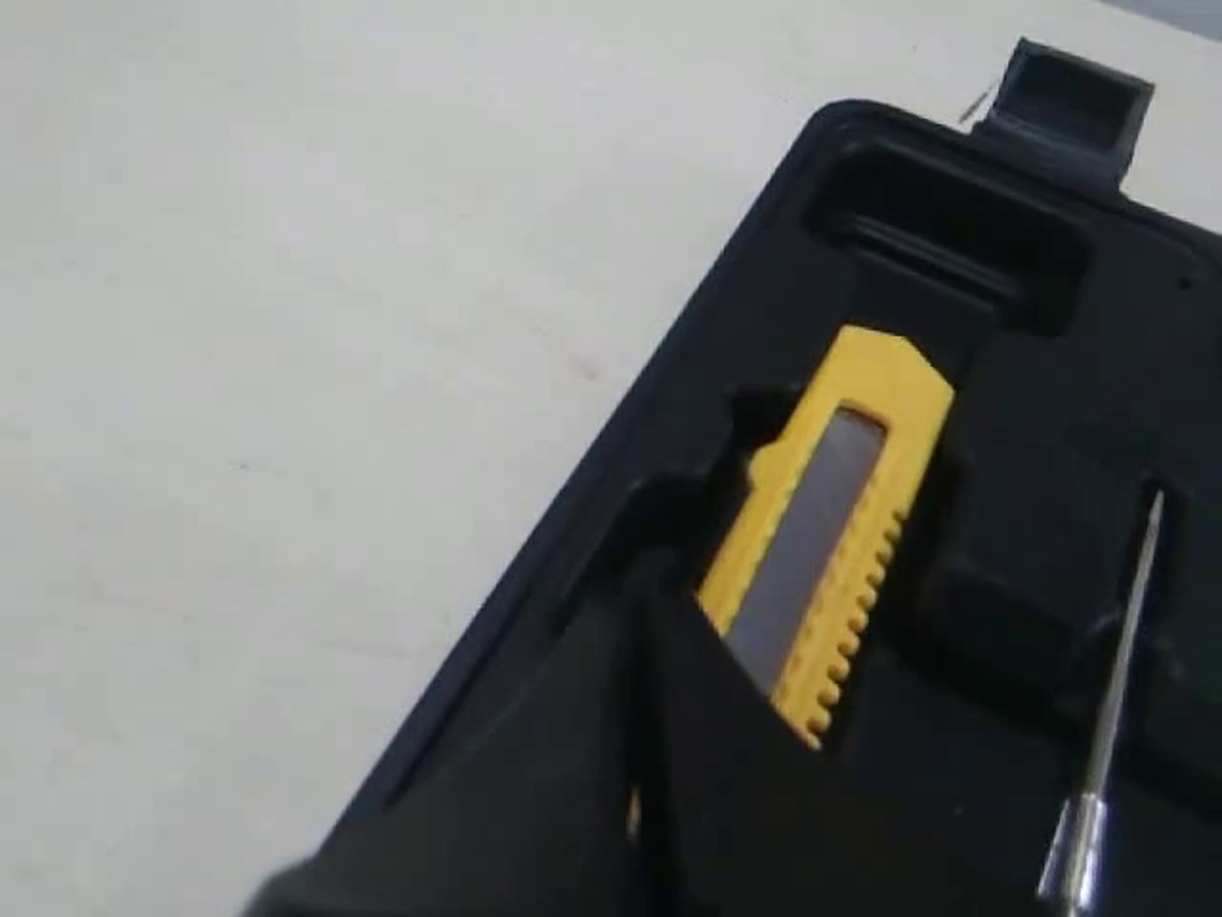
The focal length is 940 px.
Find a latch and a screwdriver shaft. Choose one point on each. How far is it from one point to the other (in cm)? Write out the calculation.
Latch: at (1079, 94), depth ~ 20.7 cm
Screwdriver shaft: at (1108, 707), depth ~ 13.3 cm
Difference across the image ~ 11.6 cm
Depth difference = 20.7 - 13.3 = 7.4 cm
Distance = sqrt(difference across the image**2 + depth difference**2) = sqrt(11.6**2 + 7.4**2) = 13.8 cm
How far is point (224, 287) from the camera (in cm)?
18.5
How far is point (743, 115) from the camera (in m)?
0.229
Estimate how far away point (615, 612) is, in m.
0.106
